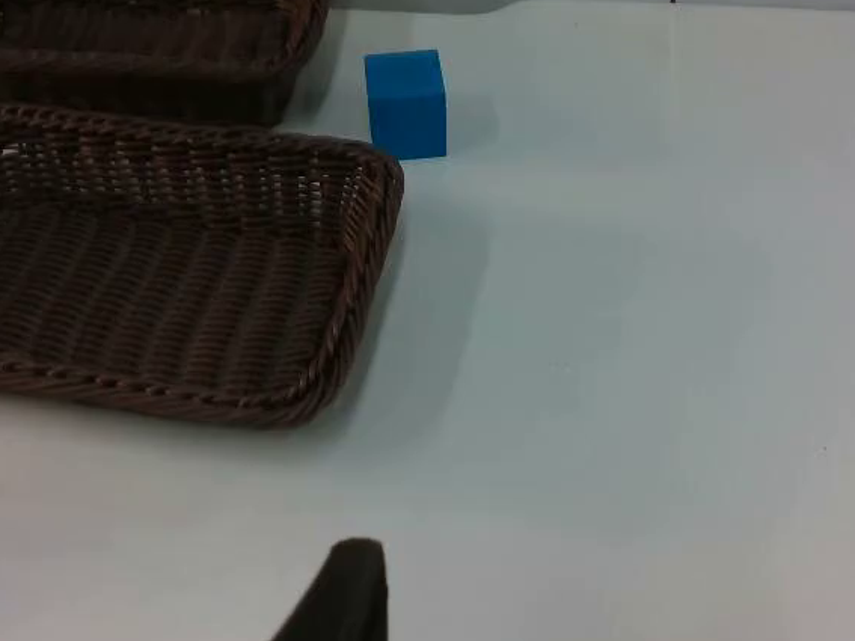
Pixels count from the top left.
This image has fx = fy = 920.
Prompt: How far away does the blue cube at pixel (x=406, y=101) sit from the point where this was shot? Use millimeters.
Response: About 571 mm from the camera.

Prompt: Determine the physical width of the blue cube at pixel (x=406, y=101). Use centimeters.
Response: I'd say 4.8 cm.

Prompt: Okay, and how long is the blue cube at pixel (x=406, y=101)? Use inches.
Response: close to 2.7 in

